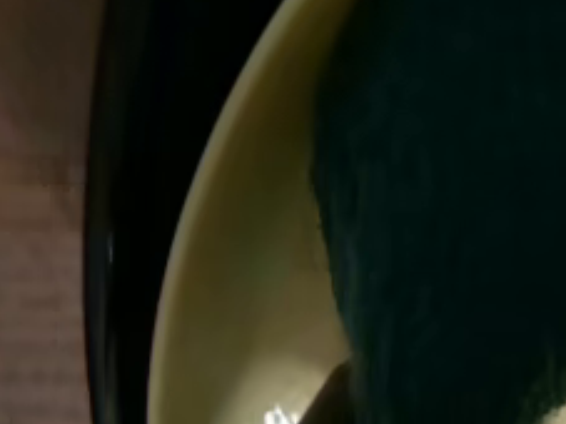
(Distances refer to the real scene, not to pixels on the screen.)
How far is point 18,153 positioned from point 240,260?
31mm

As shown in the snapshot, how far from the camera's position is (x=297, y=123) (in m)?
0.098

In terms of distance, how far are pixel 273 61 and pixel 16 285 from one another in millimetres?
48

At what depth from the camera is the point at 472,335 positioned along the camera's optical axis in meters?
0.078

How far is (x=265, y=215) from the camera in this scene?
104mm

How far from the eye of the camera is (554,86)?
77mm

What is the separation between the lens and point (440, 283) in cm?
7.8

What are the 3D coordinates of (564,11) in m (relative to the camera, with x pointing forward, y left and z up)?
(0.076, -0.028, 0.020)

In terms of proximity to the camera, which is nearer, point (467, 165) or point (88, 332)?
point (467, 165)

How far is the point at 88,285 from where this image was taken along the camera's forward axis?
0.368 ft

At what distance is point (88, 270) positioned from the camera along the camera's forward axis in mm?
111

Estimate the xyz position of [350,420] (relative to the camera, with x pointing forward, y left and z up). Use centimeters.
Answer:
(8.1, -0.7, -2.0)

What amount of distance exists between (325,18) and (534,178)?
0.031m

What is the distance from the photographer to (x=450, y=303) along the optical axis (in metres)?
0.078

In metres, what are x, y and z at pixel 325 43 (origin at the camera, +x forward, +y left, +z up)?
(0.093, -0.005, 0.019)

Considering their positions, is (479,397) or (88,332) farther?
(88,332)

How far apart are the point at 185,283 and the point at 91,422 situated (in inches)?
1.10

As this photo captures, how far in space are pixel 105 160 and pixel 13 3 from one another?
0.022m

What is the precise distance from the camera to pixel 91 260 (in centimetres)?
11.1

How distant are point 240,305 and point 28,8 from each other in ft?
0.148
